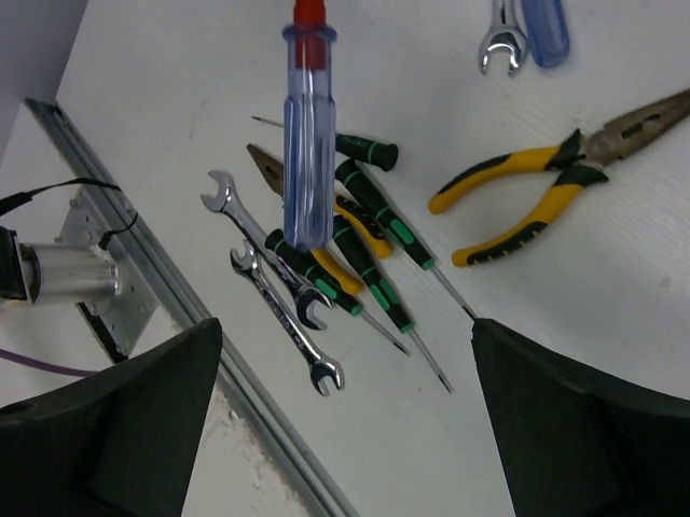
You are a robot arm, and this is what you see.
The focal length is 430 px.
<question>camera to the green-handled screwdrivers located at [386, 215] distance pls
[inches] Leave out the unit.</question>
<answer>11.5</answer>
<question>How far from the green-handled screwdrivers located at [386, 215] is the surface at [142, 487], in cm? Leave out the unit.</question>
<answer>22.7</answer>
